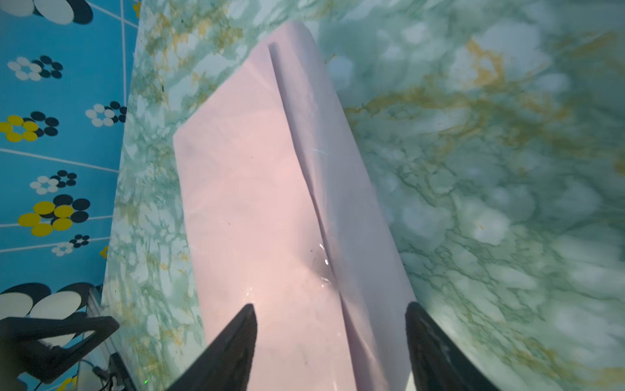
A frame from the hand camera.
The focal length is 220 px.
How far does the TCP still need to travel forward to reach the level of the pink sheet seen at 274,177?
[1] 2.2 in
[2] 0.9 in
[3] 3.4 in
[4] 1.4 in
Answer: 1
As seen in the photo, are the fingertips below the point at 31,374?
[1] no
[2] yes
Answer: 1
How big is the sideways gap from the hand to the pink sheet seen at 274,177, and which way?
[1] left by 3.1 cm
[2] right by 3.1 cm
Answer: 1
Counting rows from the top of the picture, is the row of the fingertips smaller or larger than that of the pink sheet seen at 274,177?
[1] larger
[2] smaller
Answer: 1
